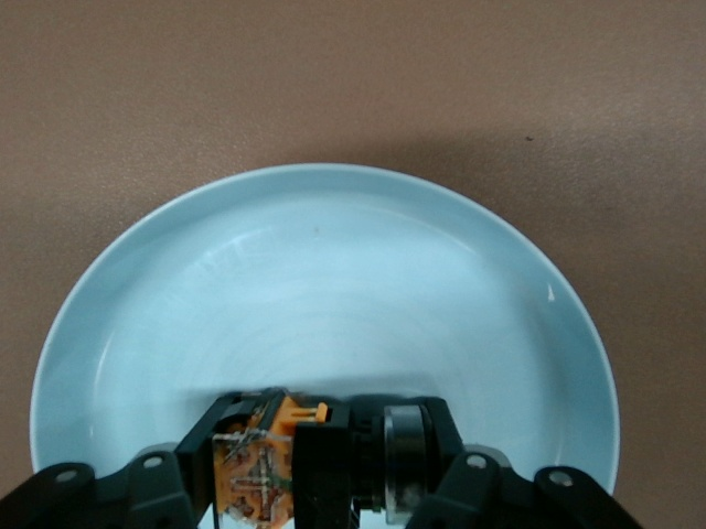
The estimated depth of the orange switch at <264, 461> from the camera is 12.3 cm.
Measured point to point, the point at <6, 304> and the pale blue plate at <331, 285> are 11.6 cm apart.
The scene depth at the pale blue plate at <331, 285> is 13.9 cm.
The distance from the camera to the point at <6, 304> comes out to 14.9 cm.
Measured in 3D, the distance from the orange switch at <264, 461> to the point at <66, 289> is 9.2 cm.
